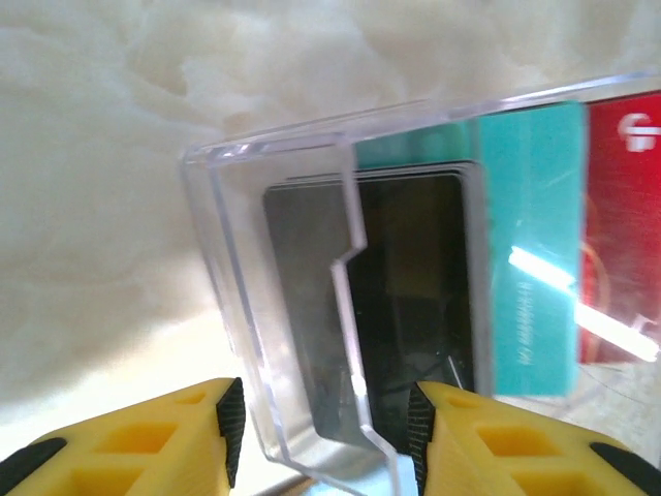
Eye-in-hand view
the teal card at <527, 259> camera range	0.111 metres
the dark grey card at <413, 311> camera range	0.100 metres
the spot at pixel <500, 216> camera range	0.108 metres
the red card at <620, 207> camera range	0.119 metres
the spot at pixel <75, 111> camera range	0.090 metres
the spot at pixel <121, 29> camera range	0.093 metres
